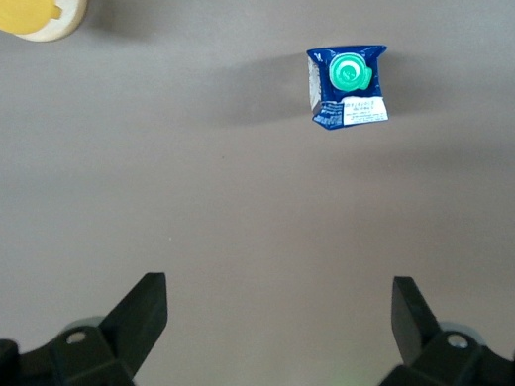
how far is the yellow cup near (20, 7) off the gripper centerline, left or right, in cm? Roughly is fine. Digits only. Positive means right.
-27
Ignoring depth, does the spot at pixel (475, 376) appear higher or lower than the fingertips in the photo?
lower
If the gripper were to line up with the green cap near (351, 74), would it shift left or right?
right
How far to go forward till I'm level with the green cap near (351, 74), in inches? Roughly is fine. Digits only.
7
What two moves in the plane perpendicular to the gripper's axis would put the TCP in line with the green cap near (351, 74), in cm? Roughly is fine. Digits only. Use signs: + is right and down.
[5, -12]
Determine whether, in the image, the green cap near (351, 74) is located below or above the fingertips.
above
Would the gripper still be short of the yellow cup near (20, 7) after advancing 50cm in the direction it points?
no
